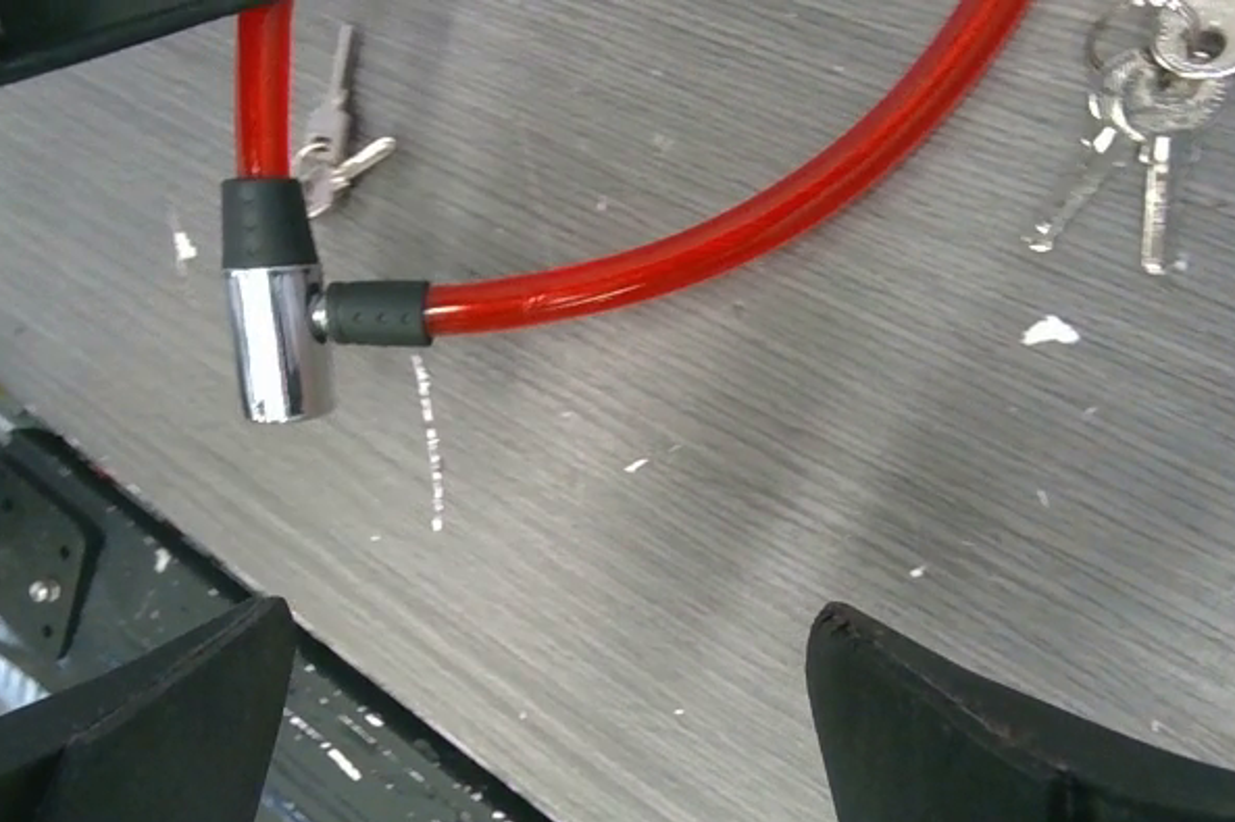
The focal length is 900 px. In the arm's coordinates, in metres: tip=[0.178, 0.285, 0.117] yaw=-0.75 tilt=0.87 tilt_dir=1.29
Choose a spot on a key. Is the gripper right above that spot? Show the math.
Key: at (1163, 105)
Spot straight below the gripper: (736, 534)
Error right in the image ≈ 0.090 m
Error up in the image ≈ 0.097 m
Image right, in the arm's axes = (cos(yaw), sin(yaw)) = (cos(-0.75), sin(-0.75)) = (0.732, -0.682)
Image up, in the arm's axes = (-sin(yaw), cos(yaw)) = (0.682, 0.732)
Move = error right × image right + error up × image up = 0.090 × (0.732, -0.682) + 0.097 × (0.682, 0.732) = (0.132, 0.010) m
Target = tip + move = (0.178, 0.285) + (0.132, 0.010) = (0.310, 0.295) m
Length of the move = √(0.132² + 0.010²) = 0.132 m
Lined up (within 0.02 m)? 0.132 ≥ 0.02, so no
